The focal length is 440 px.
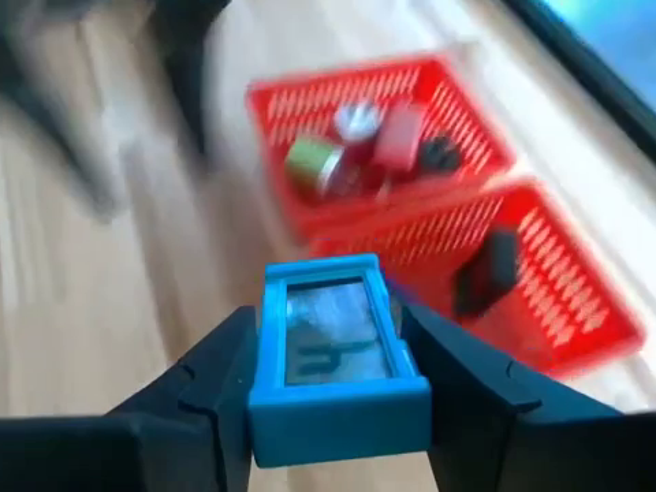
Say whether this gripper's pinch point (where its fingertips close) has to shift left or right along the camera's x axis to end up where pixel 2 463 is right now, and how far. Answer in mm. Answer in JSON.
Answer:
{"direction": "left", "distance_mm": 29}

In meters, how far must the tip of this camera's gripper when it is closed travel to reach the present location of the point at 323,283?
0.02

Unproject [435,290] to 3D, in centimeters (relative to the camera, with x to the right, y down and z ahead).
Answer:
(7.1, 3.0, 30.2)

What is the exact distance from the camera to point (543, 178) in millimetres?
366

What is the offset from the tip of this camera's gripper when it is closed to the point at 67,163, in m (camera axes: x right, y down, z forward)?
(-0.096, -0.048, 0.042)

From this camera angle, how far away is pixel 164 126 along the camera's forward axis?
344mm

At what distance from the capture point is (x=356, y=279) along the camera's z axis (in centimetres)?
12.5

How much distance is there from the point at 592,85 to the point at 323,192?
0.930ft

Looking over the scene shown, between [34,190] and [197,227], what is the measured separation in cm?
12.3

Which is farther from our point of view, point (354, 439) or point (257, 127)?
point (257, 127)

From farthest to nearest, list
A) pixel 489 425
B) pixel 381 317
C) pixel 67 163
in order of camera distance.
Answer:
pixel 67 163 > pixel 381 317 > pixel 489 425

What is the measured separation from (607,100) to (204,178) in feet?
1.17

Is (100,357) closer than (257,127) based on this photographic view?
Yes

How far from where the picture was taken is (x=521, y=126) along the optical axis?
39.2 cm

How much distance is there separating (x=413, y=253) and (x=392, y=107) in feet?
0.40

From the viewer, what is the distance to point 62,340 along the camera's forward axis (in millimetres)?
256

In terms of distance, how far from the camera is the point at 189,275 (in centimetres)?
28.7

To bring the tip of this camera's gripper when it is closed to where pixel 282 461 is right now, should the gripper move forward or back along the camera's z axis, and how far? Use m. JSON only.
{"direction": "back", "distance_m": 0.030}

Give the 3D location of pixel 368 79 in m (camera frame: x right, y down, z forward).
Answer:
(0.029, -0.122, 0.328)

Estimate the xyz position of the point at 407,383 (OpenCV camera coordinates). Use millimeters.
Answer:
(14, 25, 82)

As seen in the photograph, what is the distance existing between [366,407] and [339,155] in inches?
9.81

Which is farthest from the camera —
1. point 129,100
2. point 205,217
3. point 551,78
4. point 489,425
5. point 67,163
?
point 551,78

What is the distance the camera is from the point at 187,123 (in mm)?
187

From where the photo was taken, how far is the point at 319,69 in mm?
396

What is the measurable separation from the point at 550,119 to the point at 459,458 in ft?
1.29

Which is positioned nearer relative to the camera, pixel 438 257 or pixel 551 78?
pixel 438 257

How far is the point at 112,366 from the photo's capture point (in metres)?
0.25
